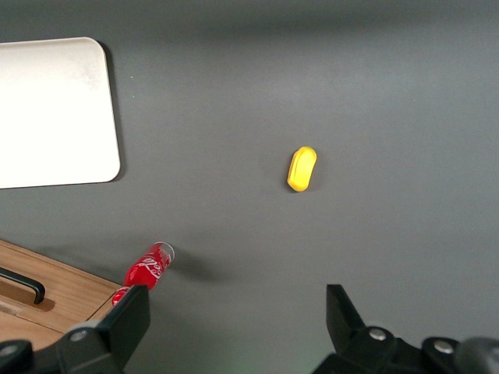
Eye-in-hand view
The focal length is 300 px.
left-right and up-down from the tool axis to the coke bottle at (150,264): 17.1 cm left and 12.8 cm down.
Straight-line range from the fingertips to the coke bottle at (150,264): 41.4 cm.
